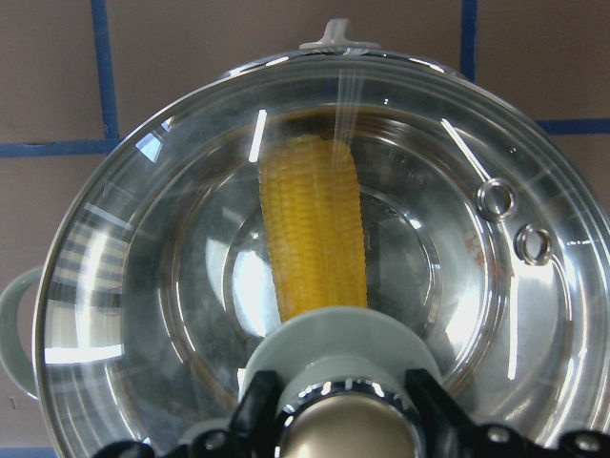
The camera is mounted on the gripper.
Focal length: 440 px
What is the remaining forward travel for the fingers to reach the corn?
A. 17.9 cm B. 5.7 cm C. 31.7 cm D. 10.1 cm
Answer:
B
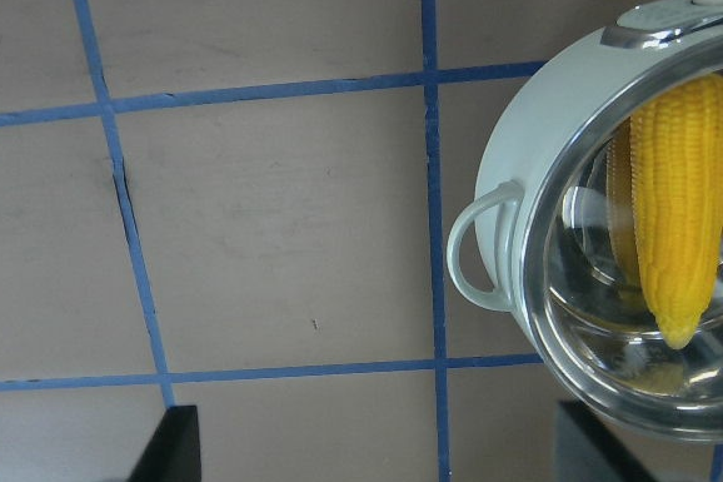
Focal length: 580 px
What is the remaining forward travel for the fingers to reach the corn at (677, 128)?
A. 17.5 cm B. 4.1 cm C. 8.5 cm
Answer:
A
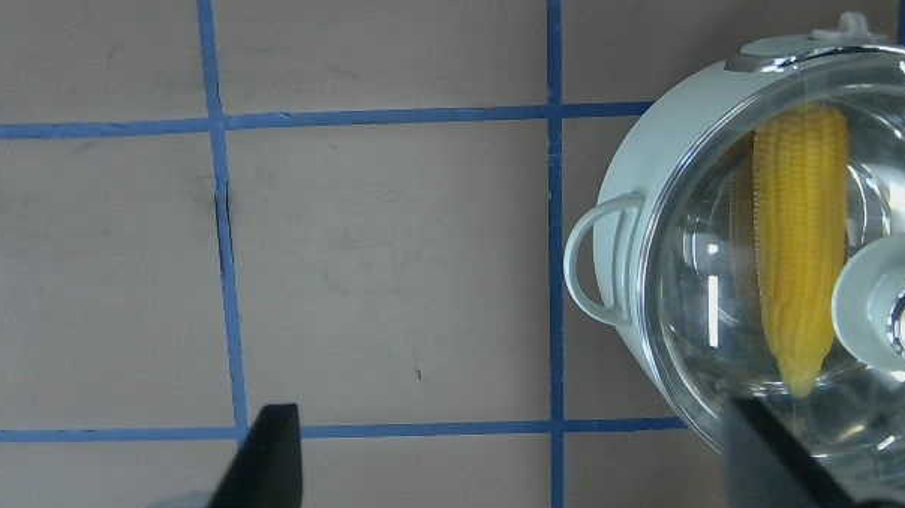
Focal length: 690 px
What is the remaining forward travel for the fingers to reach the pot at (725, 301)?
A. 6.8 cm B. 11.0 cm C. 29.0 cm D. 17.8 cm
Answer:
C
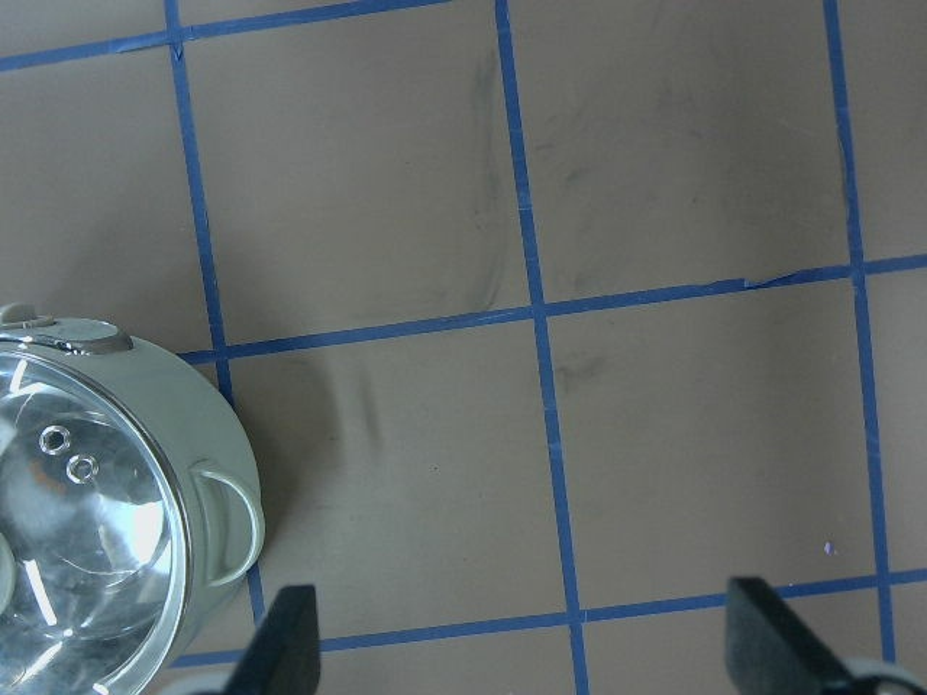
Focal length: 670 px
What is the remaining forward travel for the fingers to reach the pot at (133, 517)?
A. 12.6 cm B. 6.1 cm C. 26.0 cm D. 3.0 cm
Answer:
C
